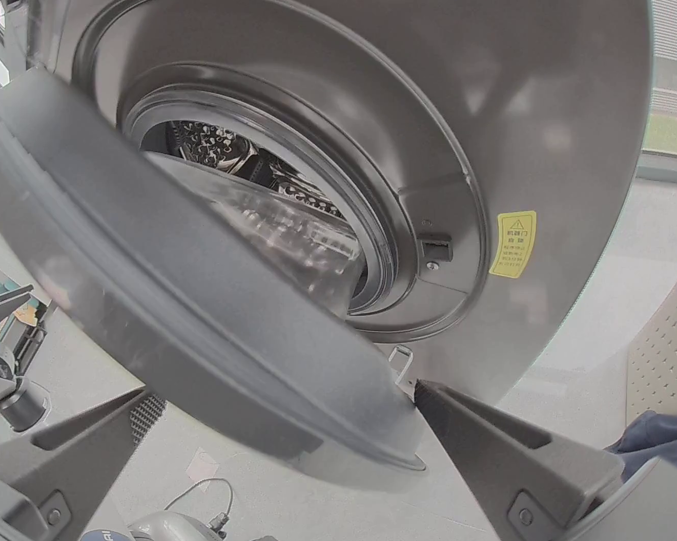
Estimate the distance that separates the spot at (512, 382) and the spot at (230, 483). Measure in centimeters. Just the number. 64
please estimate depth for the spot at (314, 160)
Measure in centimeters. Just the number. 13
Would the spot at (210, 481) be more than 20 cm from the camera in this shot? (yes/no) yes
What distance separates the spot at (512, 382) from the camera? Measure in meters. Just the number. 0.26
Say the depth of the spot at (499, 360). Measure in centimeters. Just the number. 23
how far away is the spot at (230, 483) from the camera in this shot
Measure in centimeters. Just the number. 51
